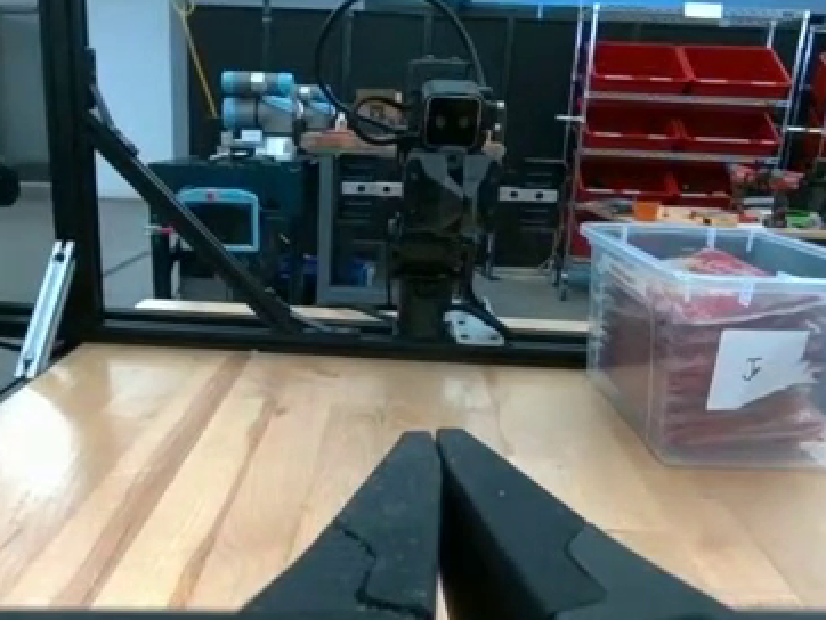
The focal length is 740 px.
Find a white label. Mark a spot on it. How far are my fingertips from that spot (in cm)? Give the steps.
Where the fingertips would meet: at (427, 458), depth ~ 10.9 cm
White label: at (760, 365), depth ~ 51.2 cm
Ahead = object depth - fingertip depth = 51.2 - 10.9 = 40.3 cm
Right of the fingertips ~ 27.2 cm
Down from the fingertips ~ 0.4 cm
Straight-line distance = sqrt(ahead**2 + right**2 + down**2) = sqrt(40.3**2 + 27.2**2 + 0.4**2) = 48.6 cm
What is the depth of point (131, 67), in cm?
510.6
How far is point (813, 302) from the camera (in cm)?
49.1
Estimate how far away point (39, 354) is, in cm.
69.2
